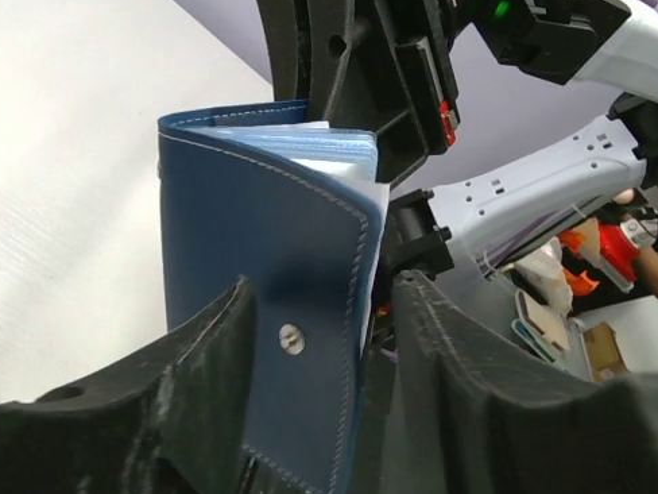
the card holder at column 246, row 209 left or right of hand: left
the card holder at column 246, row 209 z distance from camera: 0.148 m
